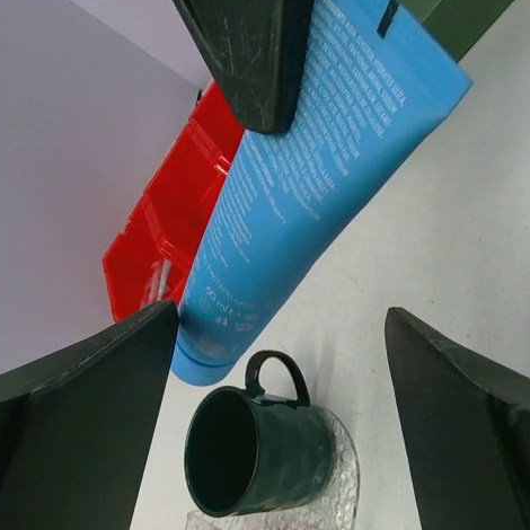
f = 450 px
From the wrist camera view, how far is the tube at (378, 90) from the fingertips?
About 8.8 centimeters.

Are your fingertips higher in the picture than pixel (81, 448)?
Yes.

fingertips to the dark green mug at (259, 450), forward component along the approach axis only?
About 0.8 centimeters.

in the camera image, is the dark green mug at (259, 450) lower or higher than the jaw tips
Lower.

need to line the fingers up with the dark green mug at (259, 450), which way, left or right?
Left.

